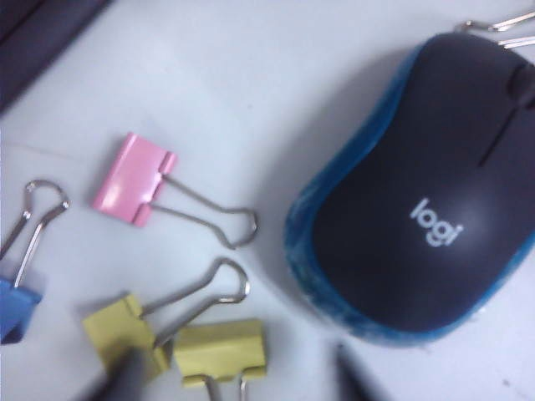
**Sideways, where's the pink clip near (135, 179) compared to the fingertips in centimeters? A rough figure will do.**
3 cm to the left

**Quick check: fingertips to the pink clip near (135, 179), along the approach axis, how far in centimeters? A rough figure will do.**
about 4 cm

**What vertical offset, in the gripper frame, lies between the pink clip near (135, 179) and the gripper's approach axis in centimeters? A rough figure will do.**
3 cm up

**Is the blue clip near (16, 306) sitting left or right of the fingertips?**
left

**would 4 cm of forward travel leave the gripper short of the blue clip near (16, 306)
Reply YES or NO.**
NO

